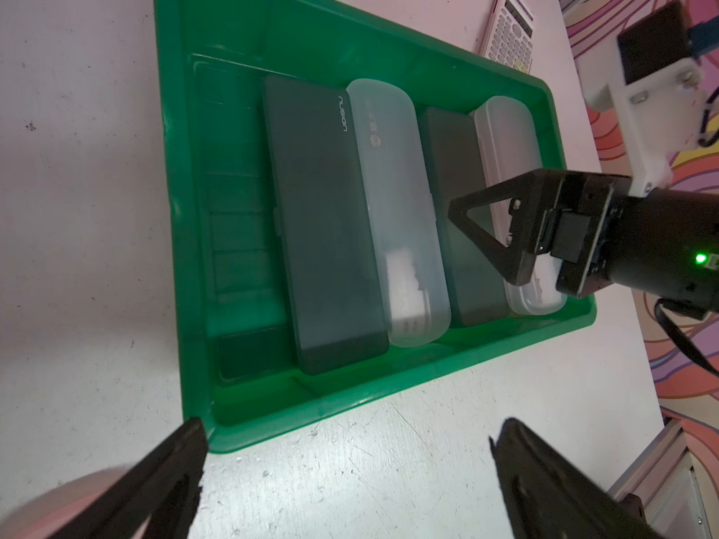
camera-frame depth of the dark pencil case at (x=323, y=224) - 21 centimetres
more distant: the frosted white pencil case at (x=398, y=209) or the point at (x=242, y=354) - the frosted white pencil case at (x=398, y=209)
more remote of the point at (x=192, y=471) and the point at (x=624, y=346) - the point at (x=624, y=346)
